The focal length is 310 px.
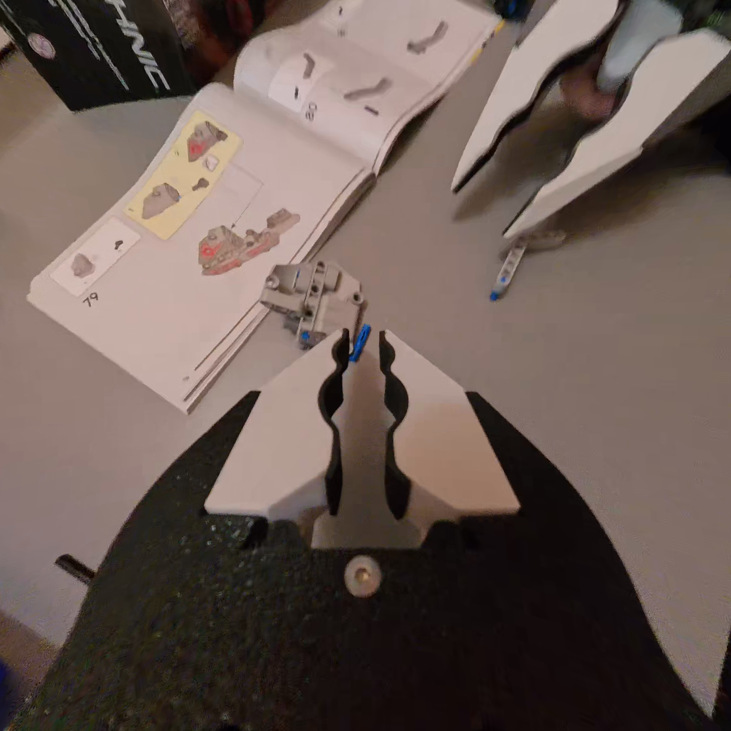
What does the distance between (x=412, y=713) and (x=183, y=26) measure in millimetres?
331

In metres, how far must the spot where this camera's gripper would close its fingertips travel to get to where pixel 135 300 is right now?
0.146

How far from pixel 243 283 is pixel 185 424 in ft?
0.294

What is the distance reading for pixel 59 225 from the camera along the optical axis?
0.199 meters

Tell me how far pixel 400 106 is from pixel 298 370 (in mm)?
216

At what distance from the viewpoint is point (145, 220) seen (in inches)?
7.85

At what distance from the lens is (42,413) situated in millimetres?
172

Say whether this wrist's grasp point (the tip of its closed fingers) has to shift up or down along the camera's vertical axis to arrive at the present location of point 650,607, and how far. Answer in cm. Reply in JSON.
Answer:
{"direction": "down", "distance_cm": 13.7}

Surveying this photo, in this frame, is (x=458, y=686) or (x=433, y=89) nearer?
(x=458, y=686)

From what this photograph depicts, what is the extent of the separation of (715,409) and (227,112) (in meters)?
0.357

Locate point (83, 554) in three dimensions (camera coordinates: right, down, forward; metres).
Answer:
(-0.144, 0.096, 0.156)

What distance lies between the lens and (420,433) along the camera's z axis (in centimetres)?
8.2

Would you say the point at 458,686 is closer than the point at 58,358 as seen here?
Yes

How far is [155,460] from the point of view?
168mm

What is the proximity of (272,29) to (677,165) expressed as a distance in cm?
32.7

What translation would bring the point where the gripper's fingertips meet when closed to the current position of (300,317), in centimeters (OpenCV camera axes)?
(-3.7, -1.3, 2.3)

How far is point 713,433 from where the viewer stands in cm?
17.7

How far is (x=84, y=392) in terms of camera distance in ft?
0.574

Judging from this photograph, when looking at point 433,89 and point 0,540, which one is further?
point 433,89

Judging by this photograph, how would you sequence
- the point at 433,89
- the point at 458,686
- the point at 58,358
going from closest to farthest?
the point at 458,686
the point at 58,358
the point at 433,89

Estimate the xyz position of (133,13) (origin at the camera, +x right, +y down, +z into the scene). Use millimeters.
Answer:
(-138, -209, 182)

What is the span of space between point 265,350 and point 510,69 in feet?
0.636

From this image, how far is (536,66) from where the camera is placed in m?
0.149

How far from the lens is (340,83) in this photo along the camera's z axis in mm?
213

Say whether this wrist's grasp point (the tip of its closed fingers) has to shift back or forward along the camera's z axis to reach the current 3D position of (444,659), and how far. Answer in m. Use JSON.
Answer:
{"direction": "back", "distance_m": 0.111}

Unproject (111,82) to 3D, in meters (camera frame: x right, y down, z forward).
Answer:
(-0.174, -0.194, 0.210)

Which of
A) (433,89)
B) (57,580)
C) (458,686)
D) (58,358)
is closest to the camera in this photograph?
(458,686)
